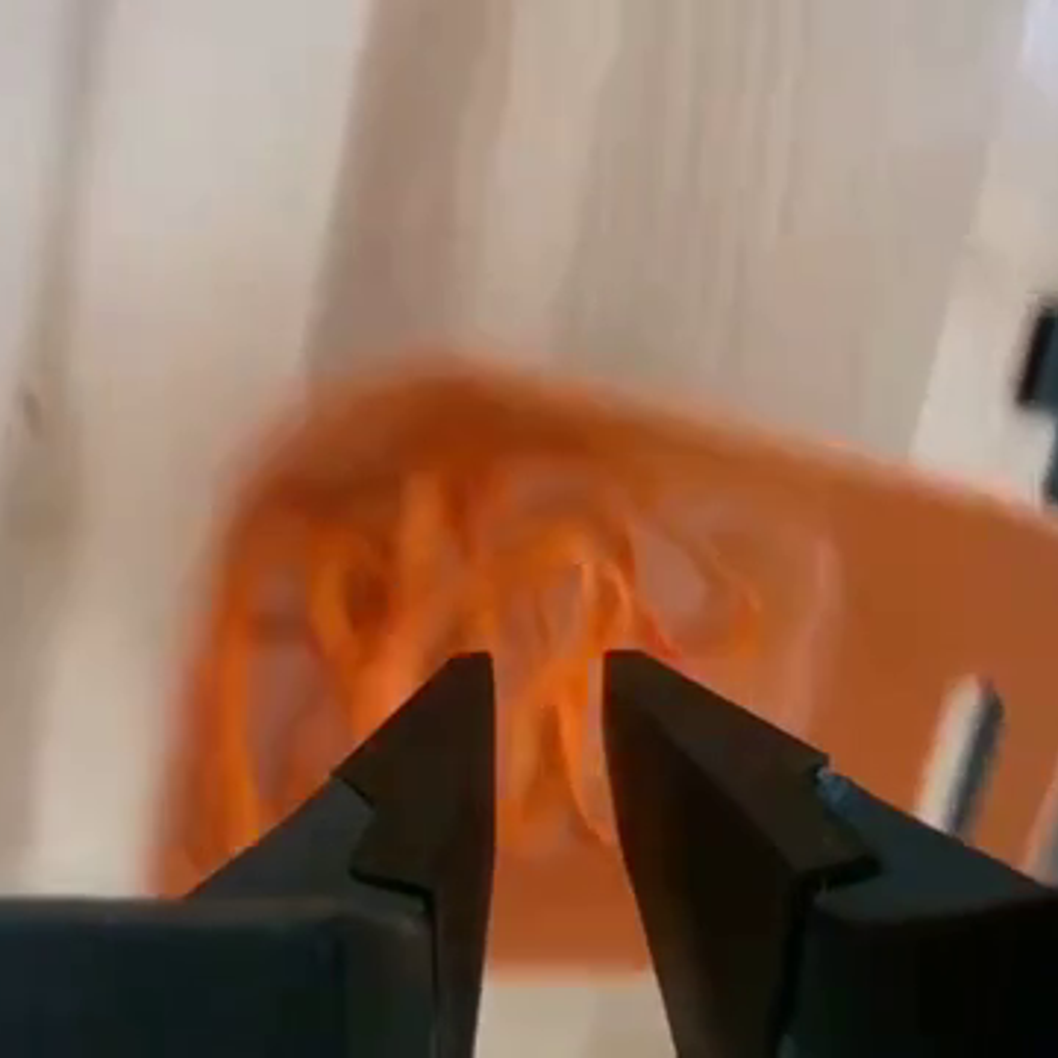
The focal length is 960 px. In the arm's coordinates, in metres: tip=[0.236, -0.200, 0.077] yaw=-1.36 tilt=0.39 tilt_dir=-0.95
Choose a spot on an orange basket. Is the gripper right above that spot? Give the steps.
Orange basket: pixel (495, 512)
Where the gripper would land: (366, 567)
Offset right in the picture ~ 0.026 m
Offset up in the picture ~ 0.010 m
Picture right, in the arm's axes = (cos(yaw), sin(yaw)) = (cos(-1.36), sin(-1.36)) = (0.209, -0.978)
Picture up, in the arm's axes = (-sin(yaw), cos(yaw)) = (0.978, 0.209)
Move = offset right * picture right + offset up * picture up = 0.026 * (0.209, -0.978) + 0.010 * (0.978, 0.209) = (0.015, -0.023) m
Goal = tip + move = (0.236, -0.200) + (0.015, -0.023) = (0.251, -0.223) m
Length of the move = sqrt(0.015**2 + (-0.023)**2) = 0.027 m
Lined up (within 0.02 m)? 0.027 >= 0.02, so no
